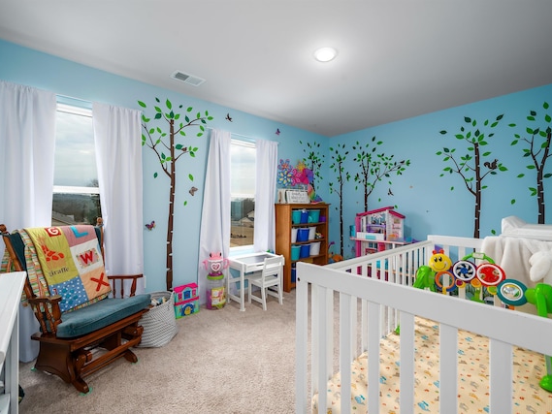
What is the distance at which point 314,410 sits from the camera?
1.01 m

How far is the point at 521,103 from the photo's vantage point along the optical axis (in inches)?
99.8

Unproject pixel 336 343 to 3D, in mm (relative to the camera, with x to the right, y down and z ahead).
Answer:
(502, 1131, 2062)

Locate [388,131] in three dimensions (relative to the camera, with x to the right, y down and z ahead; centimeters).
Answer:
(165, -111, 361)

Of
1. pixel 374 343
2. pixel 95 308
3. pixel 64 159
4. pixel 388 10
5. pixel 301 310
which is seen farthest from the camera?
pixel 64 159

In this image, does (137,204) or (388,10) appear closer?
(388,10)

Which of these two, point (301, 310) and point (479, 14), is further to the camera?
point (479, 14)

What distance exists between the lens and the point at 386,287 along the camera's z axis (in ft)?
2.73

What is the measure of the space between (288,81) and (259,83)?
293 millimetres

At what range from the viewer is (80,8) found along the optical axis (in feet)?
5.28

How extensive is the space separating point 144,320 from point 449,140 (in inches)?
149

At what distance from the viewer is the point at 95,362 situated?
1713 millimetres

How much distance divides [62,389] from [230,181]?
2.26 meters

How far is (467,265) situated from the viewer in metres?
1.26

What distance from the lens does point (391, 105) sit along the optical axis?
295cm

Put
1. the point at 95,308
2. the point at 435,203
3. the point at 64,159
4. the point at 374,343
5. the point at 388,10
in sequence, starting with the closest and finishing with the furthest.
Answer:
1. the point at 374,343
2. the point at 388,10
3. the point at 95,308
4. the point at 64,159
5. the point at 435,203

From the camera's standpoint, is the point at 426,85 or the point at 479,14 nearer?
the point at 479,14

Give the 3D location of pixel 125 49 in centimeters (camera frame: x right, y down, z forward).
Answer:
(-118, -124, 202)

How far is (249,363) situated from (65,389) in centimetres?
117

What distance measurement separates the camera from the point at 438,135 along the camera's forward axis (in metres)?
3.11

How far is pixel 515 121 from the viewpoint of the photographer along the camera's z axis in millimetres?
2578

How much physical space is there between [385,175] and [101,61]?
3517mm

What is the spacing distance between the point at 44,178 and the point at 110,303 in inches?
44.7
